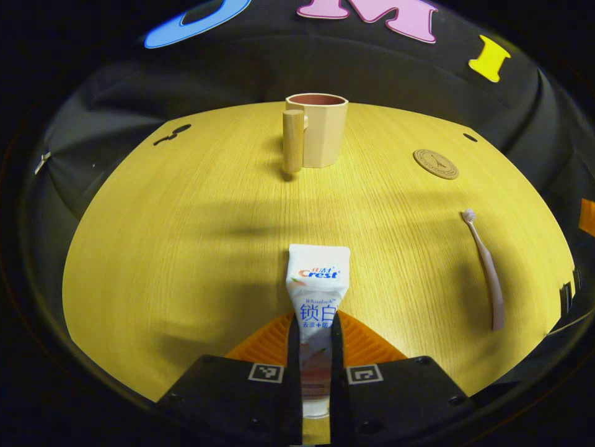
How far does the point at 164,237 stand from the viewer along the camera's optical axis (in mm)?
196

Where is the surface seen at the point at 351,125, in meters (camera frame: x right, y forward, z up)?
(0.105, 0.350, 0.230)

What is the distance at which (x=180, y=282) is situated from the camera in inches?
6.47

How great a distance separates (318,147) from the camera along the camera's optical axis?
22.3 cm

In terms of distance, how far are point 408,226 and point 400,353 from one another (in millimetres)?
161

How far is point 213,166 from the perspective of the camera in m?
0.272

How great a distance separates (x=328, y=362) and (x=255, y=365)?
0.058 meters

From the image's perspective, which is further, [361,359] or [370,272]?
[370,272]

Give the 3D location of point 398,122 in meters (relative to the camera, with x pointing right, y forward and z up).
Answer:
(0.234, 0.377, 0.281)

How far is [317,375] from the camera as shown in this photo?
91 millimetres

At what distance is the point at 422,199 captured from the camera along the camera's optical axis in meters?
0.222

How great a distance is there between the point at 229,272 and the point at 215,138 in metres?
0.302

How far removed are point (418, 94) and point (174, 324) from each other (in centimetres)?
74.3

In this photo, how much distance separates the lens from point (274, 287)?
16.3 centimetres

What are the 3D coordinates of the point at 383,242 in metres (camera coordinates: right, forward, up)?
(0.086, 0.186, -0.022)

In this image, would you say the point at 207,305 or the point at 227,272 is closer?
the point at 207,305

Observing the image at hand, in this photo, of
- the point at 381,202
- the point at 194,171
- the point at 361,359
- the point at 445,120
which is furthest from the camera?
the point at 445,120

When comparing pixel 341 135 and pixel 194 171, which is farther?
pixel 194 171

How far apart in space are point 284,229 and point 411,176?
20.5 cm

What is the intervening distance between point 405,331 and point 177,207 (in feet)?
0.971

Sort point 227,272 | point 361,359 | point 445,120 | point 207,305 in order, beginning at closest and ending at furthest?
point 361,359, point 207,305, point 227,272, point 445,120

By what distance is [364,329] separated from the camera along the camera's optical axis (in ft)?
0.348

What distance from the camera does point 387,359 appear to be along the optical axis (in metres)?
0.071
